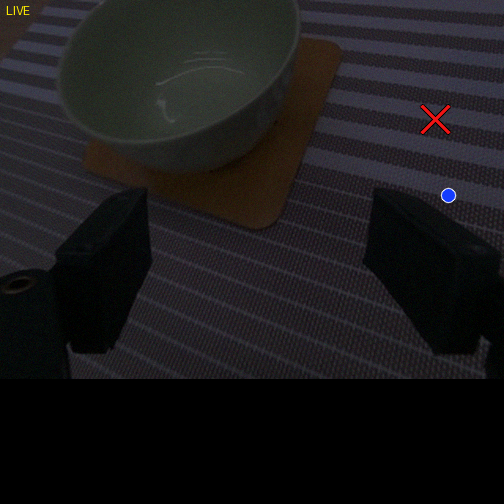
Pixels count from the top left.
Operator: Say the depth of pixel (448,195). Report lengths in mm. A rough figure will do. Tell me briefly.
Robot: Maybe 178 mm.
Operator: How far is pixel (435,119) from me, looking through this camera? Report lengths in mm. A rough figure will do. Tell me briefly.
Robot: About 197 mm from the camera.
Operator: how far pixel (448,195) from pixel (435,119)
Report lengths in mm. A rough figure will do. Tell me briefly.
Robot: Straight line: 47 mm.
